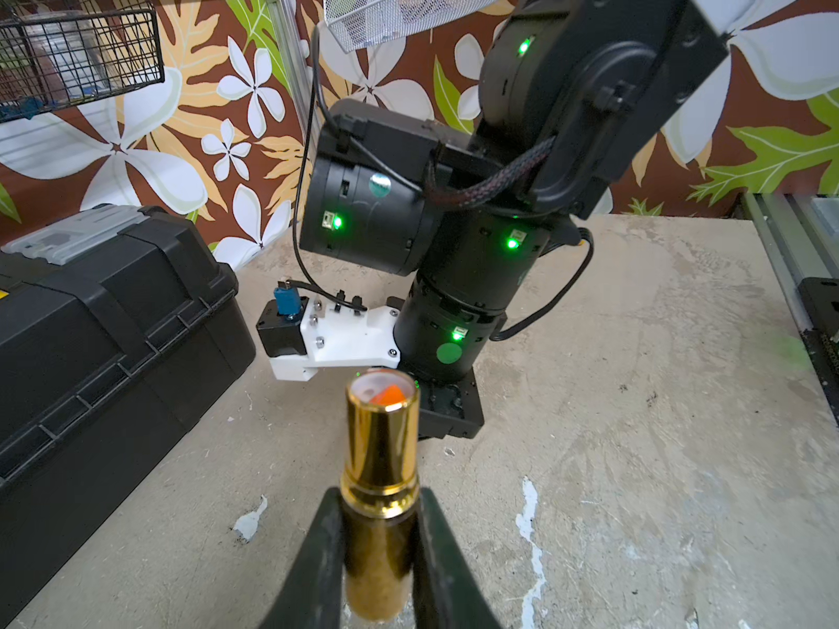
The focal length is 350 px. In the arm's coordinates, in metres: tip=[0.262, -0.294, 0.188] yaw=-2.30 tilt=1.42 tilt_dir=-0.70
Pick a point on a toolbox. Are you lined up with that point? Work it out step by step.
Toolbox: pixel (65, 352)
Where the gripper would land if lowered straight down: (382, 508)
Offset right in the picture ≈ -0.244 m
Offset up in the picture ≈ 0.145 m
Picture right, in the arm's axes = (cos(yaw), sin(yaw)) = (cos(-2.30), sin(-2.30)) = (-0.666, -0.746)
Picture up, in the arm's axes = (-sin(yaw), cos(yaw)) = (0.746, -0.666)
Move = offset right · picture right + offset up · picture up = -0.244 · (-0.666, -0.746) + 0.145 · (0.746, -0.666) = (0.271, 0.085) m
Goal = tip + move = (0.262, -0.294) + (0.271, 0.085) = (0.533, -0.209) m
Distance to move = √(0.271² + 0.085²) = 0.284 m
Lined up (within 0.02 m)? 0.284 ≥ 0.02, so no
